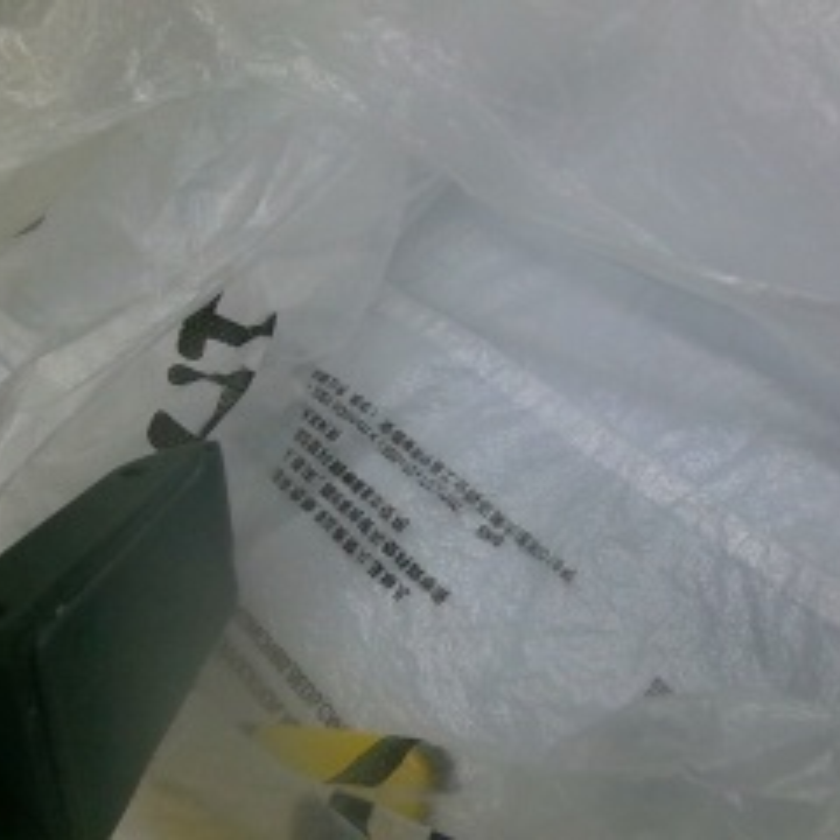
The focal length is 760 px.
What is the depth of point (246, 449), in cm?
18.4
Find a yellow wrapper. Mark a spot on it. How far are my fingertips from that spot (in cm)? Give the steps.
Where the fingertips would meet: at (576, 463), depth: about 11.2 cm
Yellow wrapper: at (348, 754), depth: about 13.0 cm
Forward = object depth - fingertip depth = 13.0 - 11.2 = 1.8 cm
Right of the fingertips: about -3.8 cm
Down from the fingertips: about 5.1 cm
Distance = sqrt(forward^2 + right^2 + down^2) = sqrt(1.8^2 + (-3.8)^2 + 5.1^2) = 6.6 cm
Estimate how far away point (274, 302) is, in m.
0.184
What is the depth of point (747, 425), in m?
0.166
